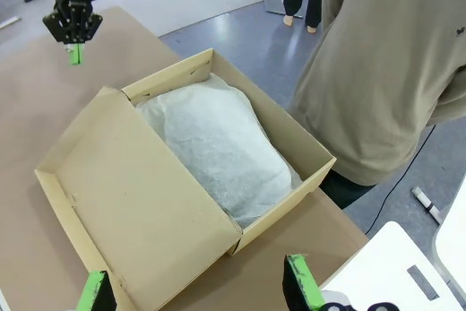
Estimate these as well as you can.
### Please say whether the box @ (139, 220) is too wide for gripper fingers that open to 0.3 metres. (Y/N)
Y

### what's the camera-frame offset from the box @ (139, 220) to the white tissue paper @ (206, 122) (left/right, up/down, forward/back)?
right: 0.105 metres; up: 0.160 metres; forward: 0.075 metres

